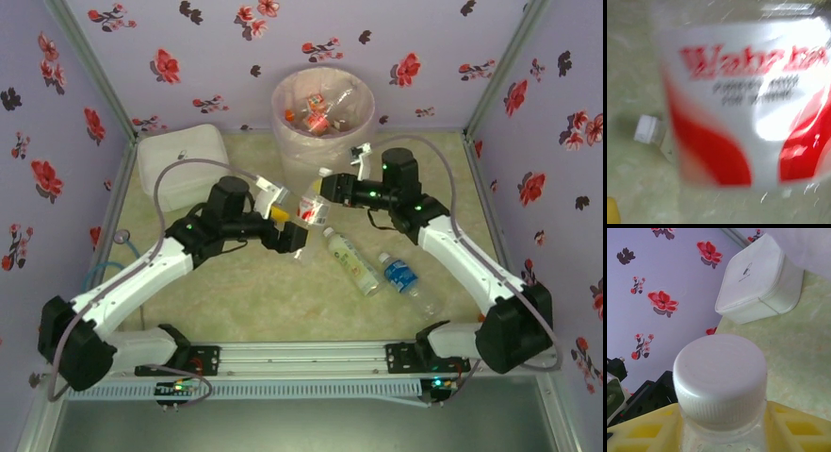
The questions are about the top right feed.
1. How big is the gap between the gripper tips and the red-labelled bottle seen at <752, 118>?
0.035 m
